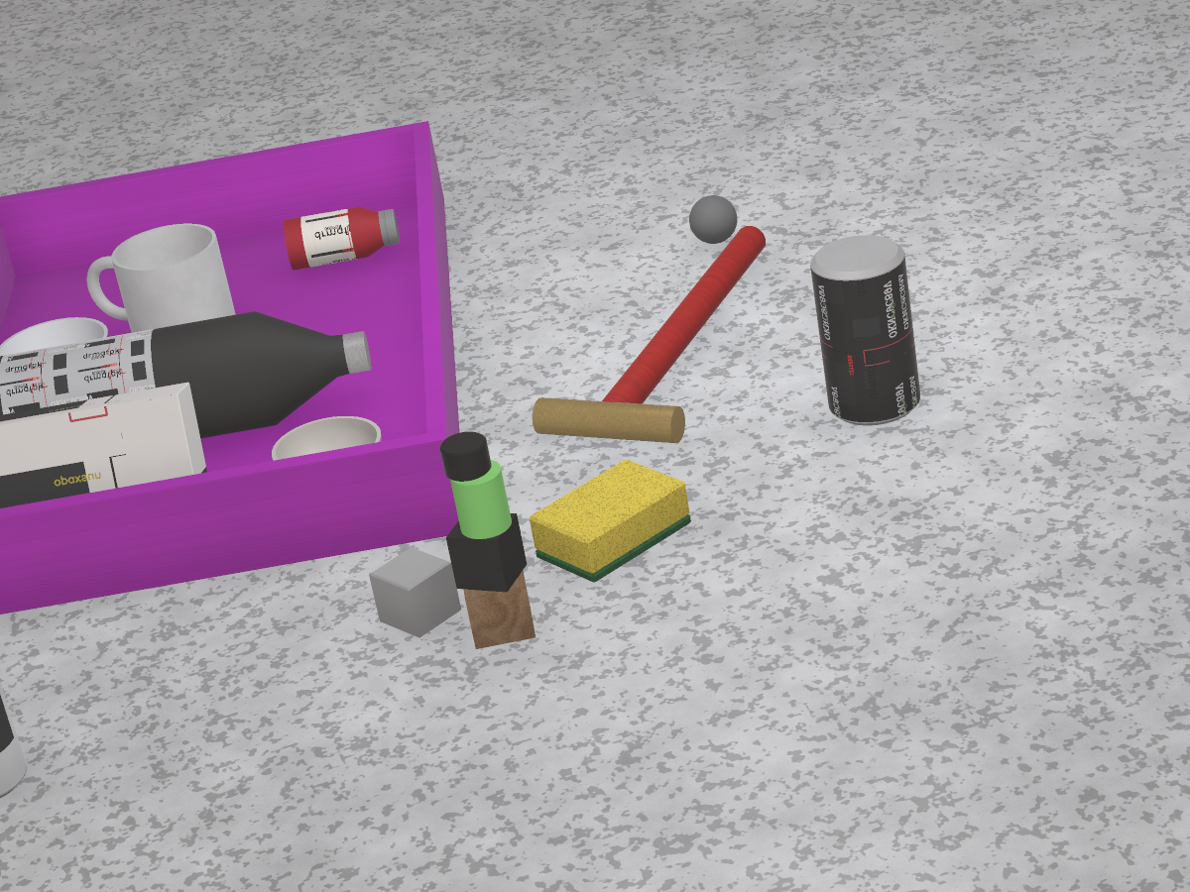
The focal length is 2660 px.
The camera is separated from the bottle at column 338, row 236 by 2.3 metres.
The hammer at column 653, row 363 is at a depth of 2.0 metres.
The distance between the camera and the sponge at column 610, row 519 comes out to 1.8 metres.
